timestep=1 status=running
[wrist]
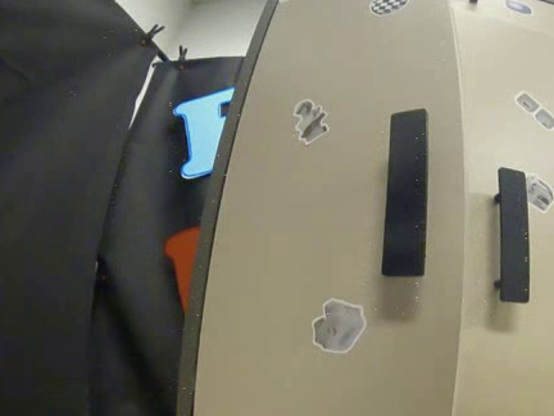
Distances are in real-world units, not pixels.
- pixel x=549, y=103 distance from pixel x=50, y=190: 35.7 inches.
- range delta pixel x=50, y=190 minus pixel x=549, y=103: 14.0 inches.
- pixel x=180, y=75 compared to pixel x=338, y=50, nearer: Pixel x=338, y=50.
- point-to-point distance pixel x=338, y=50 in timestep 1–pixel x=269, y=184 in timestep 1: 7.4 inches.
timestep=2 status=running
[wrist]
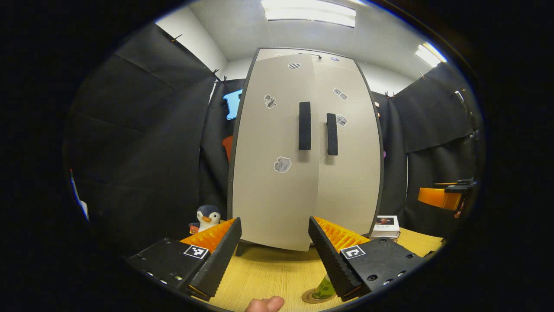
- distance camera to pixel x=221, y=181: 37.5 inches.
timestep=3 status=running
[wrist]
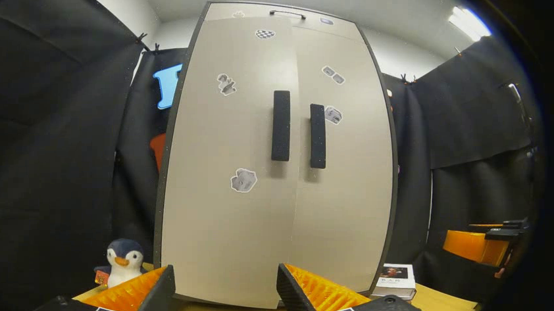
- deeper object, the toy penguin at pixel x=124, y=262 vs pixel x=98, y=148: Pixel x=98, y=148.
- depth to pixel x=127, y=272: 14.8 inches.
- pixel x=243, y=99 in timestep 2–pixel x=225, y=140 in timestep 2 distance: 24.2 inches.
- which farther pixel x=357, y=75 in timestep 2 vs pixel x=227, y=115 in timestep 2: Pixel x=227, y=115 in timestep 2.
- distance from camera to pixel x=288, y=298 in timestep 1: 13.6 inches.
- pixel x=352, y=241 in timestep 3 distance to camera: 14.7 inches.
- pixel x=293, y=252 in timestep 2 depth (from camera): 18.0 inches.
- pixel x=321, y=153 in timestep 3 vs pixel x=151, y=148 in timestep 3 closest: Pixel x=321, y=153 in timestep 3.
